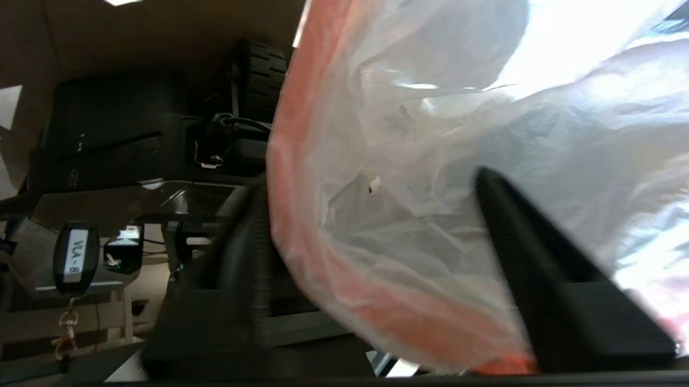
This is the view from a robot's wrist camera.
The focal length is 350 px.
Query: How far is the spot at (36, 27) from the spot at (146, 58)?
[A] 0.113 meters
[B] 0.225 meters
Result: [A]
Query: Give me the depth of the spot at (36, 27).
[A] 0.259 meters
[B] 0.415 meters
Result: [B]
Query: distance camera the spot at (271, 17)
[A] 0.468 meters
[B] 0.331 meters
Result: [A]
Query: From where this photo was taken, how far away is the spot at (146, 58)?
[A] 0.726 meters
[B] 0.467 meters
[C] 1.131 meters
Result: [B]
